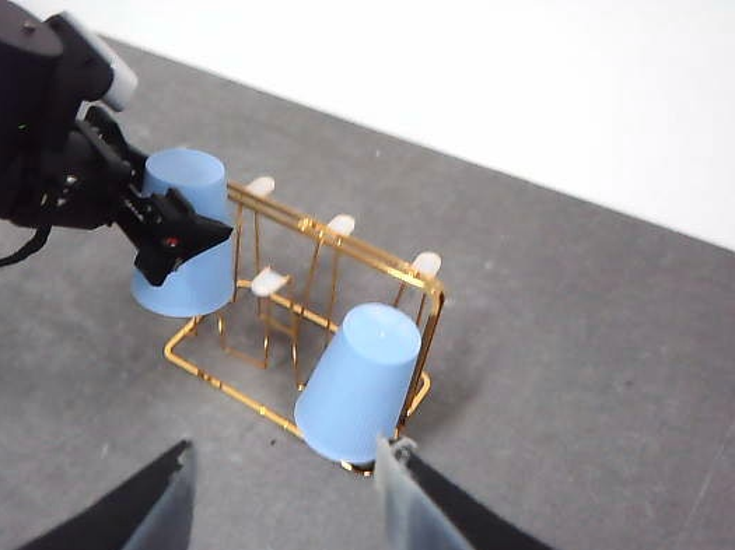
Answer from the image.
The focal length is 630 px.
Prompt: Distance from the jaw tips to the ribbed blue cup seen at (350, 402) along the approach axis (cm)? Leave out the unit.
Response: 28.0

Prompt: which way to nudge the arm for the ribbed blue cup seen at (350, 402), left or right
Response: right

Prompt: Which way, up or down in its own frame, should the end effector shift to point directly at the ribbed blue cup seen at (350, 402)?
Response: down

